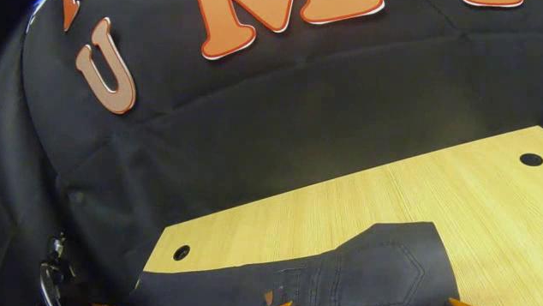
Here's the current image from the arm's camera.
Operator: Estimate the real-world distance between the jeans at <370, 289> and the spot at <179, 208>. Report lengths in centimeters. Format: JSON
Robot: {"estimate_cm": 70.2}
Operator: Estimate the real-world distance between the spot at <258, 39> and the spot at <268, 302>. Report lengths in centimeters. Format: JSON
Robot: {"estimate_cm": 53.2}
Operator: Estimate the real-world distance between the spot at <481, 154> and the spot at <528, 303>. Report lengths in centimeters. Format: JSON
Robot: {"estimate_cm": 40.9}
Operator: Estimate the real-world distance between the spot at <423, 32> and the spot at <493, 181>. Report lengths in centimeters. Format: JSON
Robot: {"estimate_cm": 36.9}
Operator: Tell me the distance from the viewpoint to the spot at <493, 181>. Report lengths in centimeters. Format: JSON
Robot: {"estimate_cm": 40.1}
